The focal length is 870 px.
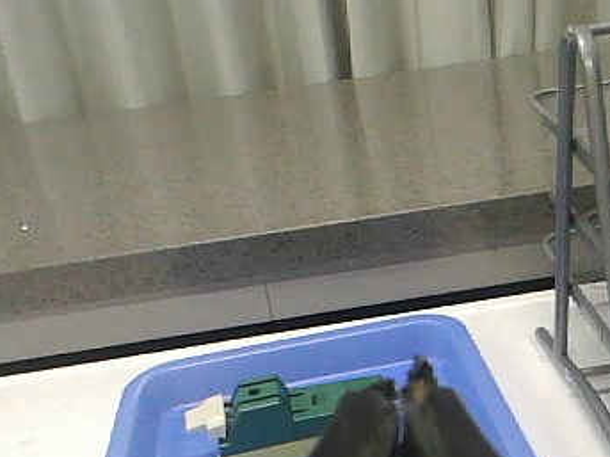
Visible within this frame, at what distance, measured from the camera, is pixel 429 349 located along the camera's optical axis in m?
0.680

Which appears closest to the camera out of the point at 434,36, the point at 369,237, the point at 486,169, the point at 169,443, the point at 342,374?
the point at 169,443

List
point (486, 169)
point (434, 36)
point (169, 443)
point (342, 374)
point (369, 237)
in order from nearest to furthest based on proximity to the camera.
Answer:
point (169, 443) → point (342, 374) → point (369, 237) → point (486, 169) → point (434, 36)

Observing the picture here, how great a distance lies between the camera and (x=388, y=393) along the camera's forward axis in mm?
120

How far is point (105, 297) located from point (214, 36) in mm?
629

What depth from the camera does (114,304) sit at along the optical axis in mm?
770

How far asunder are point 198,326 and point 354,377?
174 mm

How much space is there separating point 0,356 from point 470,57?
0.806 metres

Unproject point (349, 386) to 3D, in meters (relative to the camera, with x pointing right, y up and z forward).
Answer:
(0.031, -0.111, 0.607)

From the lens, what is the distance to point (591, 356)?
633 millimetres

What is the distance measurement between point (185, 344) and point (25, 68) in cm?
69.0

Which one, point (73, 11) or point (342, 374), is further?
point (73, 11)

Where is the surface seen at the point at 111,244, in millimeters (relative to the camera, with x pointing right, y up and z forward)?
(-166, -14, 779)

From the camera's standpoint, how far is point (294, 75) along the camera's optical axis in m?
1.329

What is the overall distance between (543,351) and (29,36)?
94.0 cm

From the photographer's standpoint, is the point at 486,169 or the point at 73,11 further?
the point at 73,11

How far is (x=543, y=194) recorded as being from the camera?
2.409ft

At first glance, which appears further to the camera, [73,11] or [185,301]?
[73,11]

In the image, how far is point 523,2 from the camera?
1.263 m

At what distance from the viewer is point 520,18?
4.175 ft

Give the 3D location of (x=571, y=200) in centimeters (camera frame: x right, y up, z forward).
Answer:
(17.5, 1.9, 56.0)

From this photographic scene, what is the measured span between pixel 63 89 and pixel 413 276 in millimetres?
781

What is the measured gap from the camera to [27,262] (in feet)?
2.519
